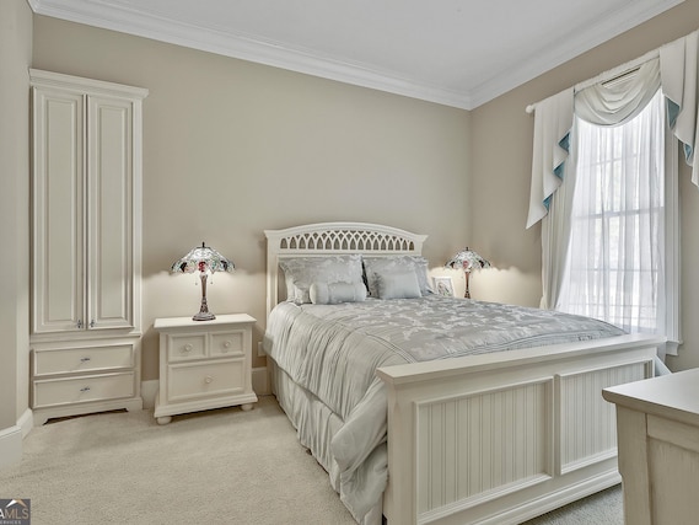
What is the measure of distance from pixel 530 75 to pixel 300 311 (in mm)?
3217

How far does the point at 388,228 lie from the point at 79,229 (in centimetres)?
266

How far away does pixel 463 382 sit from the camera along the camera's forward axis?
156cm

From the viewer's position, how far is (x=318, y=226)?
365cm

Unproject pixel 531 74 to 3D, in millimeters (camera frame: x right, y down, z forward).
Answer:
(1774, -1836, 3813)

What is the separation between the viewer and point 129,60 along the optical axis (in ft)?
10.0

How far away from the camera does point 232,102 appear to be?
11.1ft

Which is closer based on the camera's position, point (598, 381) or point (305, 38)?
point (598, 381)

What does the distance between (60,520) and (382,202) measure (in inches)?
134

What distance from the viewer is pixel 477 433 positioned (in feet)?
5.25

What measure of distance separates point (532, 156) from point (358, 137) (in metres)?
1.72

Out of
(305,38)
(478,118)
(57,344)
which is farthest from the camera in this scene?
(478,118)

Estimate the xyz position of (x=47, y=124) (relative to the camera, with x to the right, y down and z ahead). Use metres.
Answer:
(-2.11, -0.96, 2.68)

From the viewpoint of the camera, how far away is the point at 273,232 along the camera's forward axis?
3428 millimetres

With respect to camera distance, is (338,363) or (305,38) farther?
(305,38)

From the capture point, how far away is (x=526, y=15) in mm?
3073

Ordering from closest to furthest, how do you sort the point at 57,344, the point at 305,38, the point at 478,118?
the point at 57,344
the point at 305,38
the point at 478,118

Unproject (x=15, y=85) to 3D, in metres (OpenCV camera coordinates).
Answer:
(-2.05, -1.09, 2.36)

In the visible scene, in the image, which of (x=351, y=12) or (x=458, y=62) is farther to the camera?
(x=458, y=62)

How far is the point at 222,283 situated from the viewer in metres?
3.34

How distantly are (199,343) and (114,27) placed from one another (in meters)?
2.52

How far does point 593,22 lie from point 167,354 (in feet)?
13.6

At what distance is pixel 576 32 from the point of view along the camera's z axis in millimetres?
3284
